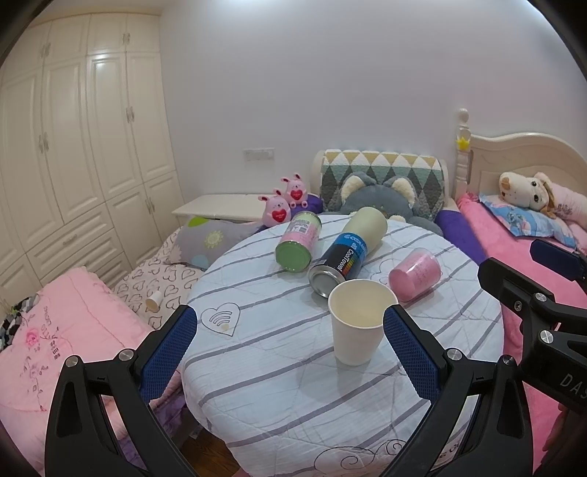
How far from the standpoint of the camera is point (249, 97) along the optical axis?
1267 millimetres

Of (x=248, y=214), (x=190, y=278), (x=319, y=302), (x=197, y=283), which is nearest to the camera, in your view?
(x=319, y=302)

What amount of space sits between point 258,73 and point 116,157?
4.018ft

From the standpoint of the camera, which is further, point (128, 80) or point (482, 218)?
point (128, 80)

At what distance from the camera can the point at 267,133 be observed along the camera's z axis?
4.473 feet

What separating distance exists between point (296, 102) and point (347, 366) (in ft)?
4.49

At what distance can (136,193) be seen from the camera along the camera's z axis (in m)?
1.53

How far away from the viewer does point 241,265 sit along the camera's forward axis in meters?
0.44

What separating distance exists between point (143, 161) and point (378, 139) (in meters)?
1.77

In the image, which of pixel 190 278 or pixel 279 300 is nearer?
pixel 279 300

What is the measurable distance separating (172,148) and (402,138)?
1.86 meters

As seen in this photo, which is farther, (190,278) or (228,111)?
(228,111)

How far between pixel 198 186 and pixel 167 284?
3.495 ft

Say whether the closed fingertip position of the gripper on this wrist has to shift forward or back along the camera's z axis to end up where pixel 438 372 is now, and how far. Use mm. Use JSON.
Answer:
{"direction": "back", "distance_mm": 74}

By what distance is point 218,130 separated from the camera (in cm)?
149.2

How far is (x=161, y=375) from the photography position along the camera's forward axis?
0.07 m

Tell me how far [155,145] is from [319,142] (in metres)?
1.41

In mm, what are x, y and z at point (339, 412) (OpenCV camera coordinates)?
(52, 176, 180)

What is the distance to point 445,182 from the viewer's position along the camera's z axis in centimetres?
91.6

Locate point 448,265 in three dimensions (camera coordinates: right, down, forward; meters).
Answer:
(0.311, 0.047, 0.359)

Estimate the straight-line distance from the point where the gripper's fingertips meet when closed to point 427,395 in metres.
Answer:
0.09

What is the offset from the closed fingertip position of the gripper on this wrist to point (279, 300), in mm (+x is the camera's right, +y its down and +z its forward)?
(-14, 57, 212)

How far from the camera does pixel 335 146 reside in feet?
4.06

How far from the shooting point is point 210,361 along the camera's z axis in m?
0.25

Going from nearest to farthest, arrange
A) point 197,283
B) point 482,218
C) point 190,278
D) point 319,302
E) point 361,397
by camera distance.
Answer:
1. point 361,397
2. point 319,302
3. point 197,283
4. point 482,218
5. point 190,278

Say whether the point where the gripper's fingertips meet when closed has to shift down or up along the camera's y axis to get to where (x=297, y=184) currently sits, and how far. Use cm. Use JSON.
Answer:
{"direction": "up", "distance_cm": 30.0}

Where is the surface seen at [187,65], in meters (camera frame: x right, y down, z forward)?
(-0.815, -1.416, 1.269)
